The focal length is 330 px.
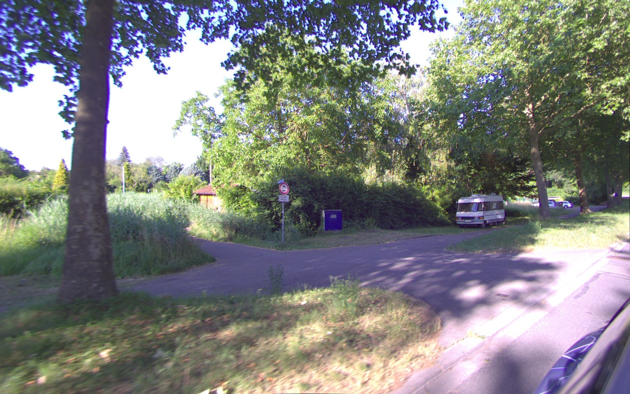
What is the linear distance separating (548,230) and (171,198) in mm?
23682

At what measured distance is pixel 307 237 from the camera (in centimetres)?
1839

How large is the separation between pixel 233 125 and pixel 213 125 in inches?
184

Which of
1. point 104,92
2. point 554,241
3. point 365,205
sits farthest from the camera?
point 365,205

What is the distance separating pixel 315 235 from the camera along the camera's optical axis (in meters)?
18.6

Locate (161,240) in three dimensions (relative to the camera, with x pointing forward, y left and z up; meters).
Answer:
(11.46, 5.25, -1.60)

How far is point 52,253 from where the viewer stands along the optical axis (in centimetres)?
1111

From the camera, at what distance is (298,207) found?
18266 mm

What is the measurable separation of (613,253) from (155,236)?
1407 centimetres

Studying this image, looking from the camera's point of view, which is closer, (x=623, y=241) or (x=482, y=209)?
(x=623, y=241)

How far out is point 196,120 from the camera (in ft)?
76.3

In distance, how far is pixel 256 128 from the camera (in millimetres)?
25510

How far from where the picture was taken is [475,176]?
35825 mm

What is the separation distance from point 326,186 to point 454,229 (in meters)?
11.2

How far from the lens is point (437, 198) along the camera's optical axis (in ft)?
96.3

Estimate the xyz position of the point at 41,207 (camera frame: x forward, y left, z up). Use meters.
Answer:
(15.93, 13.16, -0.70)

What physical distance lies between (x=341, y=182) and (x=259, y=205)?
5.25 m

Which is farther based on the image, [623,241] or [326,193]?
[326,193]

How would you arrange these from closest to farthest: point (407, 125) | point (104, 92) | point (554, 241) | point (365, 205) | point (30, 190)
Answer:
point (104, 92), point (554, 241), point (30, 190), point (365, 205), point (407, 125)

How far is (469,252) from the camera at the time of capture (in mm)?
10577

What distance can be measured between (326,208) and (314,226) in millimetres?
1418

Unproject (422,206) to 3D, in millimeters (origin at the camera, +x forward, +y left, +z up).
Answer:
(26735, -9196, -1014)

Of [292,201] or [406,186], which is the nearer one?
[292,201]
